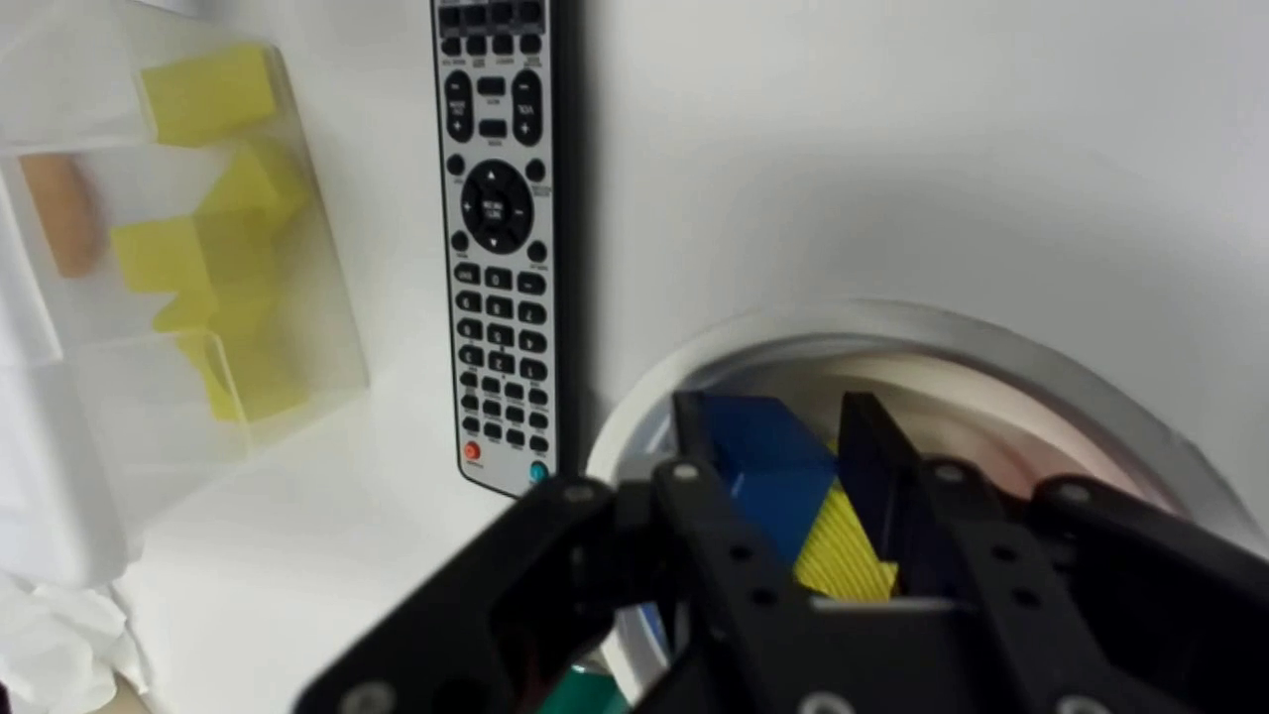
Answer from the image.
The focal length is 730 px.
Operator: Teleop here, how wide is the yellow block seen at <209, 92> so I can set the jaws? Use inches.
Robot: 1.2 inches.
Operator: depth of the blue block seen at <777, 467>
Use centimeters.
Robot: 15.8 centimeters.
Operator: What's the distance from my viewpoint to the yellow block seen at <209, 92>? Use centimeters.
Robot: 26.7 centimeters.
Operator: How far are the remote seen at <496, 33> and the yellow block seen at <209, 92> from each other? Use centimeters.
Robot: 12.9 centimeters.
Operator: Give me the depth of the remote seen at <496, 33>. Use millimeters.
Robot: 210 millimeters.
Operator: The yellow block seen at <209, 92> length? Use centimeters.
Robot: 4.8 centimeters.
